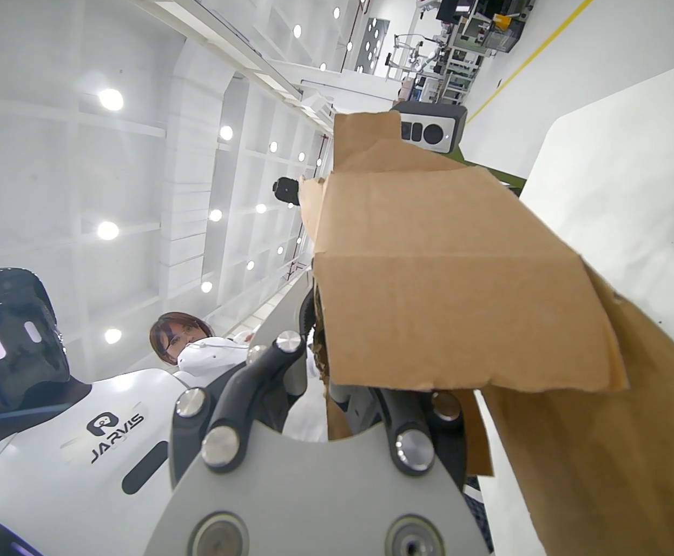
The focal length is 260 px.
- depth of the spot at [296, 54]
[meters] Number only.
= 4.26
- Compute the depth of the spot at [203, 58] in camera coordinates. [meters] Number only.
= 3.21
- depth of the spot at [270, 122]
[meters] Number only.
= 4.69
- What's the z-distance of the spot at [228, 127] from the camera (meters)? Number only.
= 4.17
